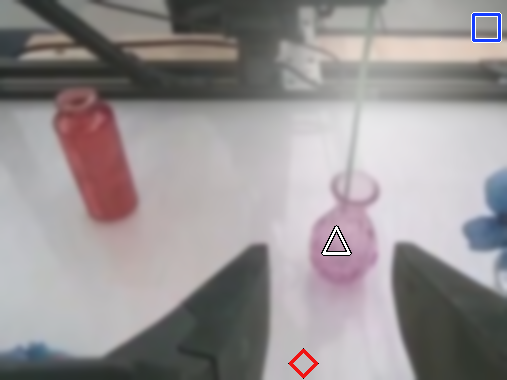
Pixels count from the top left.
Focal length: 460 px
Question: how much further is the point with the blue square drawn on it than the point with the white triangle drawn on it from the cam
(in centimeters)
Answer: 219.5

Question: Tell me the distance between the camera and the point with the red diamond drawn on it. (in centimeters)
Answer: 36.9

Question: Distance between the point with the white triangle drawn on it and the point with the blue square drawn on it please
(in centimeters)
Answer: 274.0

